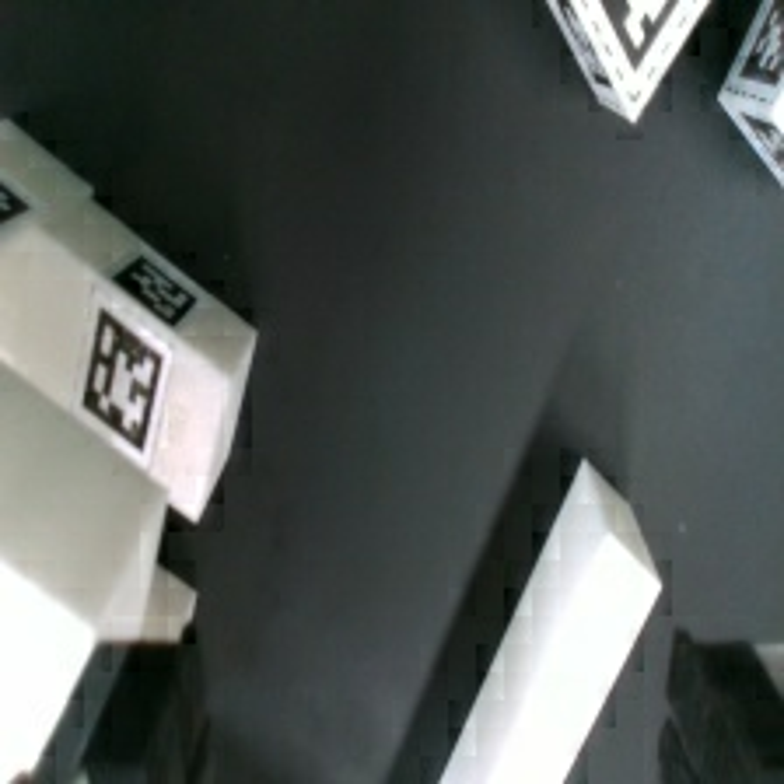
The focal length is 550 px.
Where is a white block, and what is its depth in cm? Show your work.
Pixel: (593, 582)
Edge pixels: (514, 622), (619, 670)
Apparent span = √((619 - 514)² + (670 - 622)²) = 115 px
True span ≈ 3.9 cm
Depth = focal length × true span / apparent span = 550 × 3.9 / 115 = 18.7 cm
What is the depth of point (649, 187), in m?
0.181
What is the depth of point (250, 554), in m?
0.216
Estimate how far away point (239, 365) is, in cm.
18.4
